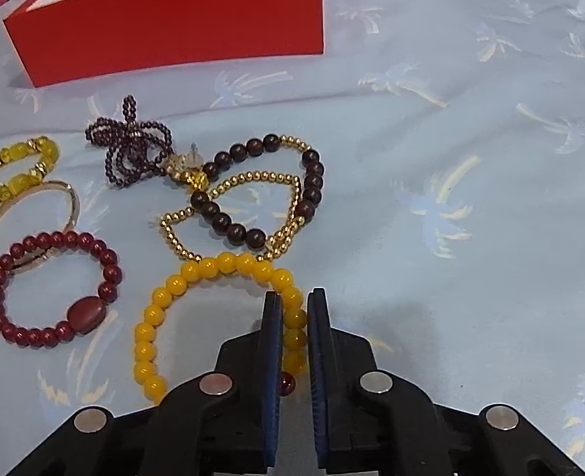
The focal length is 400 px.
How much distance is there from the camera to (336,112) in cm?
20.2

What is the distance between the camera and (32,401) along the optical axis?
125 mm

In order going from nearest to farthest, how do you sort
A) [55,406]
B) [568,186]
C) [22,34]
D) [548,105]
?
[55,406]
[568,186]
[548,105]
[22,34]

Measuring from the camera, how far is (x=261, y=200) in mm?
173

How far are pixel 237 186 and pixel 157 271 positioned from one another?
2.05 inches

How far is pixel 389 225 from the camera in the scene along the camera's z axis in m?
0.159

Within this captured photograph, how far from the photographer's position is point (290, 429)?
11.8 centimetres

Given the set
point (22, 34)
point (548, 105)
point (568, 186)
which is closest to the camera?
point (568, 186)

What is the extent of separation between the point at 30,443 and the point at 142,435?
0.097 meters

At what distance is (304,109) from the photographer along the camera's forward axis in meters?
0.205

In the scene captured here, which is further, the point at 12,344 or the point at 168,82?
the point at 168,82

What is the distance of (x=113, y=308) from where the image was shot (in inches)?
5.83

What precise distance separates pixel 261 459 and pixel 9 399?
0.129 meters

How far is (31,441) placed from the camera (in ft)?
0.382

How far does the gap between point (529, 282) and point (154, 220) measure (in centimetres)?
15.8

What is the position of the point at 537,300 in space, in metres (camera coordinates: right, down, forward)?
(0.093, 0.026, 0.133)

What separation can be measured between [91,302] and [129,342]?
2.2 centimetres

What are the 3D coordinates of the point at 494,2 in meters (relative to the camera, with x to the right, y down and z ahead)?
(0.179, -0.204, 0.280)

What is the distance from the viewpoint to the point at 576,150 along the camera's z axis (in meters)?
0.174

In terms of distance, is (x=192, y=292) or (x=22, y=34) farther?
(x=22, y=34)

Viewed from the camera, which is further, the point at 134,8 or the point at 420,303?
the point at 134,8

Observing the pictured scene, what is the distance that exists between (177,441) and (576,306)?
0.146 metres

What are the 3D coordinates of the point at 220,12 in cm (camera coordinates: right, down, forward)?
(-4.4, -13.5, 21.4)
